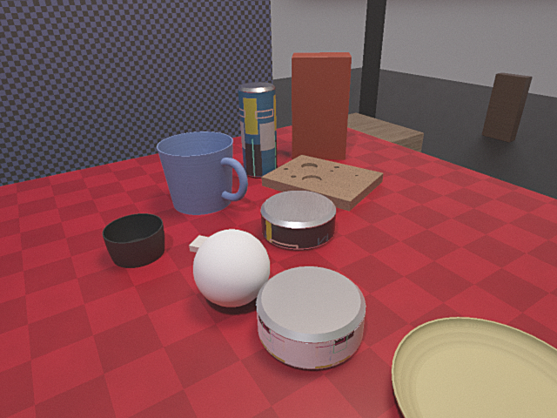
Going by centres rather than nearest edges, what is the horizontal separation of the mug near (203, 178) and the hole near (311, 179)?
15.4 cm

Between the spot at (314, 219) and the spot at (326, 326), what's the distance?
15.2 cm

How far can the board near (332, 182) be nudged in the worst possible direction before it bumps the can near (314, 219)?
3.5 cm

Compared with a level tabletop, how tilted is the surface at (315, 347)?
90 deg

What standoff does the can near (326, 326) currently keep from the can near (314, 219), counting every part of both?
6.7 cm

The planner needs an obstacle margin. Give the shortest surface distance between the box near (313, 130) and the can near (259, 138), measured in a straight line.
4.8 cm

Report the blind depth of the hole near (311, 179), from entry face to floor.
0.4 cm

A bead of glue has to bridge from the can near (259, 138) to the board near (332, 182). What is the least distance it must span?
0.5 cm

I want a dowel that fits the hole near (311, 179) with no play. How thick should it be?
2.8 cm

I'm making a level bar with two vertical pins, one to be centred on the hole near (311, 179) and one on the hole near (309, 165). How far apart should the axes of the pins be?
4.9 cm

